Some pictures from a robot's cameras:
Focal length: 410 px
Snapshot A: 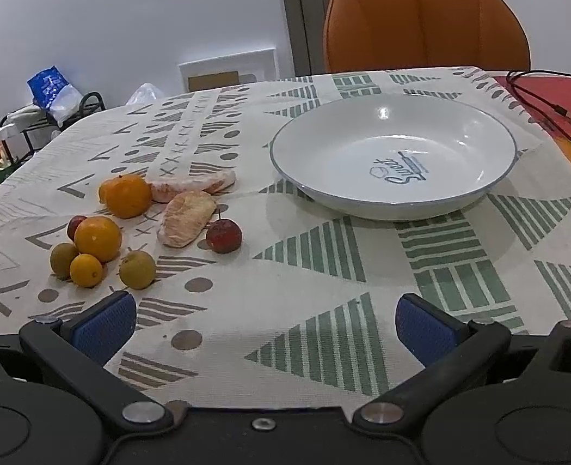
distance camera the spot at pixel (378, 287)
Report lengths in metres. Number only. 0.244
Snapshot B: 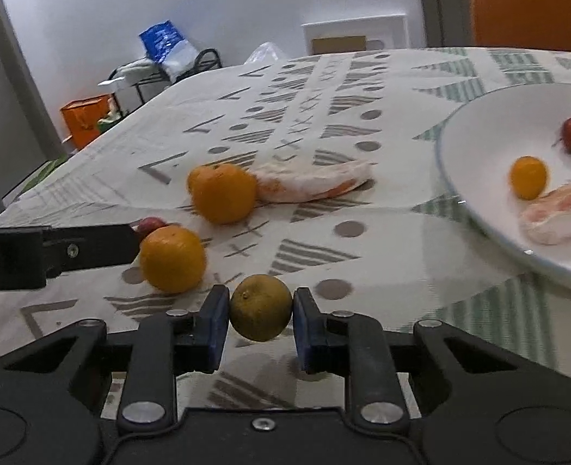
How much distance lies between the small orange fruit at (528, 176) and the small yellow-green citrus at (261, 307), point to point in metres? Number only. 0.173
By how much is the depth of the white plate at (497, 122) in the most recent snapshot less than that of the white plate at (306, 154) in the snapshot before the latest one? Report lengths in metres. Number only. 0.115
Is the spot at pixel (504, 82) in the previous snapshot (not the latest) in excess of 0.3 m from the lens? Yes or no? Yes.
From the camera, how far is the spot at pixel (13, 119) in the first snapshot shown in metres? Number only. 1.735
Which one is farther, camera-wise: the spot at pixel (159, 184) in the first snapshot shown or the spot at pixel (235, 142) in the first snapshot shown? spot at pixel (235, 142) in the first snapshot shown
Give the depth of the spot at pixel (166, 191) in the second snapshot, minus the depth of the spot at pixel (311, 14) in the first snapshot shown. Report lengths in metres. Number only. -1.272
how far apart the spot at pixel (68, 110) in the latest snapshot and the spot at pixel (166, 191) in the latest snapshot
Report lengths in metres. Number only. 2.473
